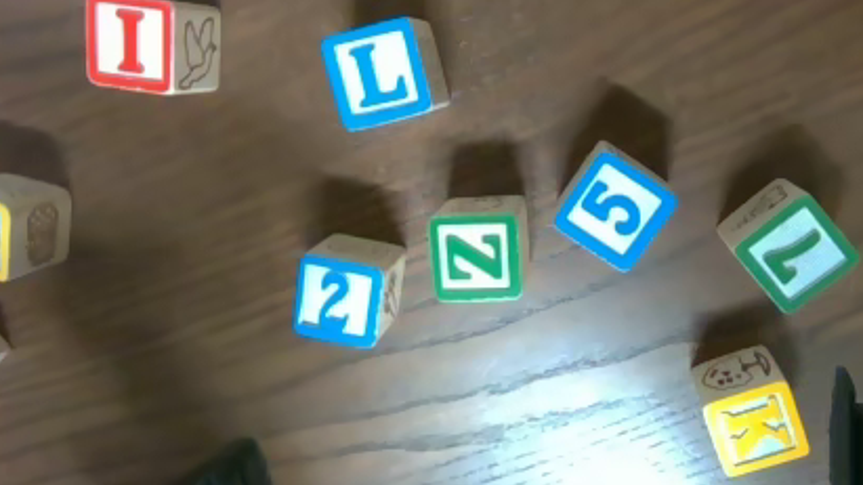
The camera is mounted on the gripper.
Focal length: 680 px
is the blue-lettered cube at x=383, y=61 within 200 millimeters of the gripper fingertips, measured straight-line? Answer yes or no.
Yes
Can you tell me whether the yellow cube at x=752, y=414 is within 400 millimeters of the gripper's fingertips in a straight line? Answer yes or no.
Yes
